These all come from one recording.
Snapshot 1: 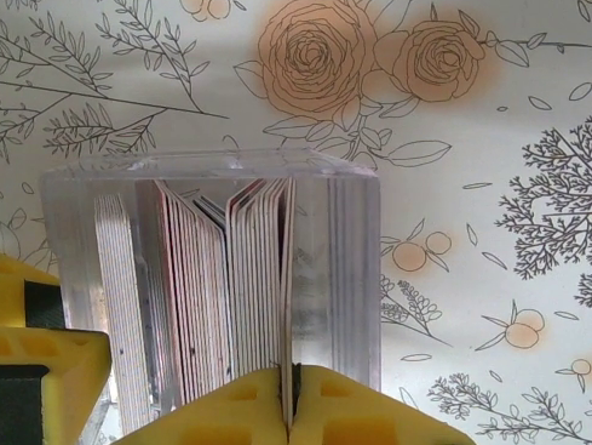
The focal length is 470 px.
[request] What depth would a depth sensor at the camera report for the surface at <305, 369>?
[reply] 9.0 cm
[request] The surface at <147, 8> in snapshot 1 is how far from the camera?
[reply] 16.8 cm
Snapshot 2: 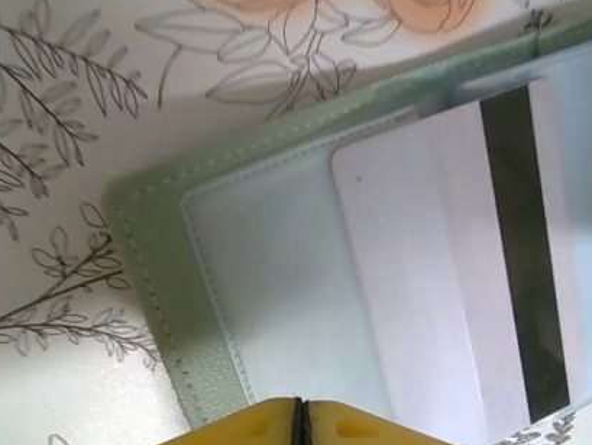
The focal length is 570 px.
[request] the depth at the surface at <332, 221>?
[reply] 12.3 cm
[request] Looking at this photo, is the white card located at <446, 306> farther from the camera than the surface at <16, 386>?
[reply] yes
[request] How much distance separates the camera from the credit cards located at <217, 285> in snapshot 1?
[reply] 14.4 cm
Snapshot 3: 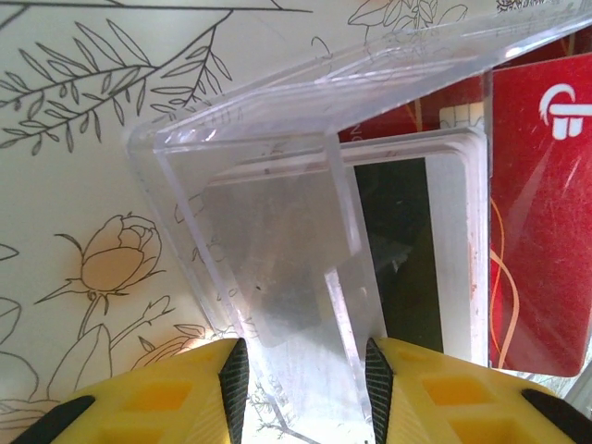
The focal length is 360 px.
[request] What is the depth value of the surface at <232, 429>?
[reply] 7.6 cm
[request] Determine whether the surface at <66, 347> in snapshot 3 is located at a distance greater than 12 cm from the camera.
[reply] no
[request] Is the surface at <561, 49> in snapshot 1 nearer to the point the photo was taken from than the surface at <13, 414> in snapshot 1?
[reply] no
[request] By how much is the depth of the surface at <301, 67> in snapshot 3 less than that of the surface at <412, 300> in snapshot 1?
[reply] 7.4 cm
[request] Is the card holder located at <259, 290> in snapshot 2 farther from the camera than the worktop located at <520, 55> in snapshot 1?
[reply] no
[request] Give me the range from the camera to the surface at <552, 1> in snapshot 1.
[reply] 14.6 cm
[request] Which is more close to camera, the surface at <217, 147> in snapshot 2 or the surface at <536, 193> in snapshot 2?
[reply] the surface at <217, 147> in snapshot 2
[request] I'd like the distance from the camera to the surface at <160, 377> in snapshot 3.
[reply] 7.0 cm
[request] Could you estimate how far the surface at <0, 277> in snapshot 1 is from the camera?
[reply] 15.8 cm
